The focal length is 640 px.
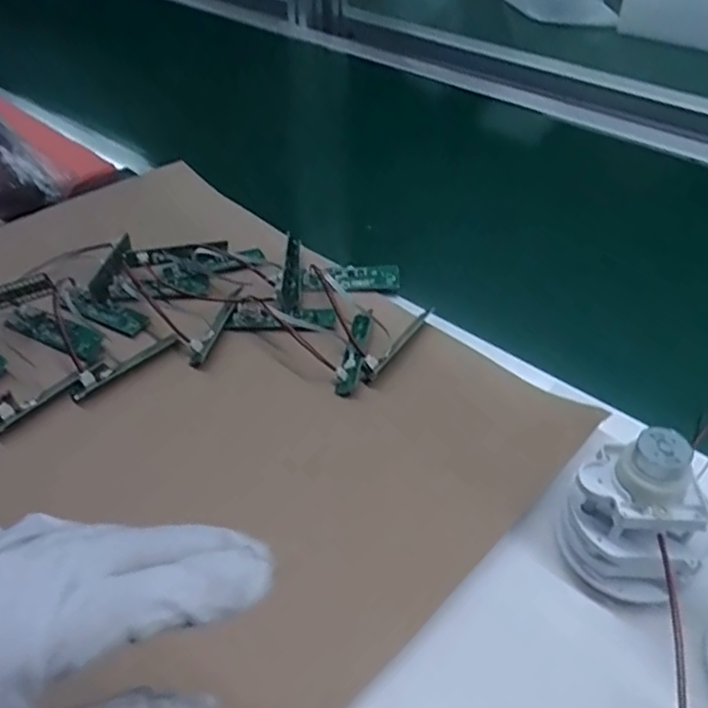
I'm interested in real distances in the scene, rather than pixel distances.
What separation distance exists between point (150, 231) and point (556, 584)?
0.550 m

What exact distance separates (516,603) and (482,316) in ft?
3.907

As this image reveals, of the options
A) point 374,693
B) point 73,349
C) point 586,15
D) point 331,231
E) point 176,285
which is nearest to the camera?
point 374,693

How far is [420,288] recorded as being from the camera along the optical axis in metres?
1.427

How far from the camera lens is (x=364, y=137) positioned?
129.3cm

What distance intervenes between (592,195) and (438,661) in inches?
47.22

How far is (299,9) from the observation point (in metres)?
1.100

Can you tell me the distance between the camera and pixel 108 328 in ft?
1.558

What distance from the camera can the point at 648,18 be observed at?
1057 millimetres

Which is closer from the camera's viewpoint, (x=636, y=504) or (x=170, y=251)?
(x=636, y=504)

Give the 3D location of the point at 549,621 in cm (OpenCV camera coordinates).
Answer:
(9.5, 12.9, 31.1)

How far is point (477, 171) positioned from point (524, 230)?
16.2 cm

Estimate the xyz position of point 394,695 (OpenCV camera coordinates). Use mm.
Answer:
(18, 154, 290)

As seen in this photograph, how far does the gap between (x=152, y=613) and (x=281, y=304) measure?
0.327 metres

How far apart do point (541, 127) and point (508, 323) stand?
43.1 cm

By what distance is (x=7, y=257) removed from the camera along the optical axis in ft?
1.888

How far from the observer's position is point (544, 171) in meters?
1.323

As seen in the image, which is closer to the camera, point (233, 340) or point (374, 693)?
point (374, 693)

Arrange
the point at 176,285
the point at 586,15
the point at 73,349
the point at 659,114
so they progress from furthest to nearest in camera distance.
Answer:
the point at 586,15 > the point at 659,114 > the point at 176,285 > the point at 73,349

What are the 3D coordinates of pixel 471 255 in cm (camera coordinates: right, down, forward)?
(25.7, -21.6, 141.0)

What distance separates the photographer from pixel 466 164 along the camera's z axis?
1.343m

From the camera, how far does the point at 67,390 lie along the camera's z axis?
0.428 m

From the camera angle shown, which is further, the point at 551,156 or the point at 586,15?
the point at 551,156
